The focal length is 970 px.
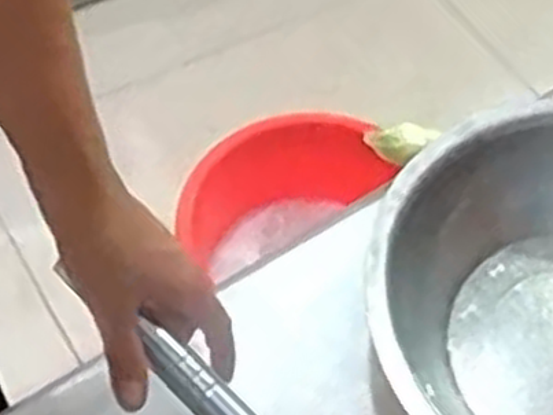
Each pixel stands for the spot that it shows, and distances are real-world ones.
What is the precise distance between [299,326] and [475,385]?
4.95 inches

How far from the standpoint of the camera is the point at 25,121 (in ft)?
1.520

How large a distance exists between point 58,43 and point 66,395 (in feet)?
0.885

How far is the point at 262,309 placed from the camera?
66.1 cm

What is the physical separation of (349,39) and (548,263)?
96.7 centimetres

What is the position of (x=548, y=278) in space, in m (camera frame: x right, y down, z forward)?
(0.199, 0.052, 0.705)

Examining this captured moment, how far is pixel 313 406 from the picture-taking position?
64.0cm

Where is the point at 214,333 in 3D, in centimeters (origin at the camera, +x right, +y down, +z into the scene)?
(-3.6, 7.4, 56.8)

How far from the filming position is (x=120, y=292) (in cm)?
50.6

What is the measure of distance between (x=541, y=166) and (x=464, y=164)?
5.4 cm

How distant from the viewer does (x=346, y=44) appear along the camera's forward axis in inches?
63.63

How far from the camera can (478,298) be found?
69.0cm

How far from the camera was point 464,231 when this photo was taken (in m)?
0.697

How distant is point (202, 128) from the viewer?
56.18 inches

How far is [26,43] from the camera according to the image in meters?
0.433

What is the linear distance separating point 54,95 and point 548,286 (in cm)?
40.6

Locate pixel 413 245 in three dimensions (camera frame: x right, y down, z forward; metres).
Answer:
(0.099, 0.028, 0.696)
